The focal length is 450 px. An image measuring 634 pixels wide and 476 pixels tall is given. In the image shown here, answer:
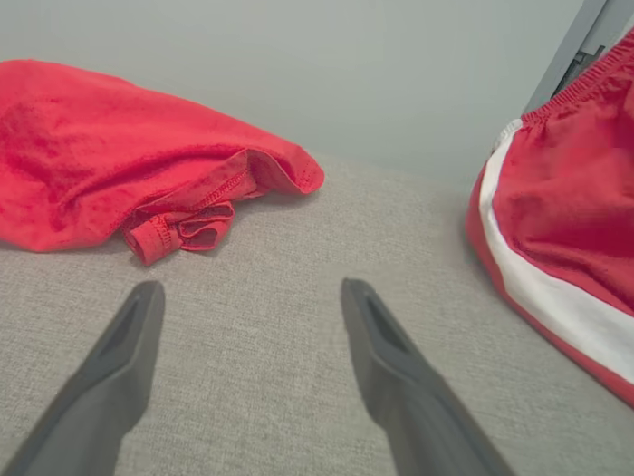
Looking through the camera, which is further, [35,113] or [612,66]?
[612,66]

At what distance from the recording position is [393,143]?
0.731 metres

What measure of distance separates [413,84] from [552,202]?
1.393ft

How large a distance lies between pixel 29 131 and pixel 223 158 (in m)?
0.110

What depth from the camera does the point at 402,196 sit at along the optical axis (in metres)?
0.399

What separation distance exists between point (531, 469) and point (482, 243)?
0.487 feet

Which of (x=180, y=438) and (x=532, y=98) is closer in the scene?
(x=180, y=438)

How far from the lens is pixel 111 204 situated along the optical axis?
0.227 meters

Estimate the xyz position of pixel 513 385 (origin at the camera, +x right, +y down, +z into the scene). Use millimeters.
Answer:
(100, 76, 244)

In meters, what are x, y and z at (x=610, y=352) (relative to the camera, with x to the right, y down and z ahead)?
(0.161, 0.063, 0.267)

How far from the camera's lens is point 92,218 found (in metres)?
0.226

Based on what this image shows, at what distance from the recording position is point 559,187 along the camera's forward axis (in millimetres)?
307

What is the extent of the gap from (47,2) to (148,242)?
583 mm

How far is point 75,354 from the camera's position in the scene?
7.33 inches

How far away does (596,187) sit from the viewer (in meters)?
0.300

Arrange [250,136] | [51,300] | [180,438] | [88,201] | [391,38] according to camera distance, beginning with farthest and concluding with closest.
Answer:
1. [391,38]
2. [250,136]
3. [88,201]
4. [51,300]
5. [180,438]

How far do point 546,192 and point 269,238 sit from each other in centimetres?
18.2

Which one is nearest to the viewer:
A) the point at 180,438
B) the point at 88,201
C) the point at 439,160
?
the point at 180,438

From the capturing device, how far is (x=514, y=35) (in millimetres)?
645

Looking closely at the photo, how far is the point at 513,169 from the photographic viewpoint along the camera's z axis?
0.332 m

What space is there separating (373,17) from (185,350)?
22.39 inches

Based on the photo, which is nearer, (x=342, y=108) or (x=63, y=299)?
(x=63, y=299)

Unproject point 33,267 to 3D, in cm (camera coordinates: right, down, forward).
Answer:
(-14.6, 1.5, 21.5)
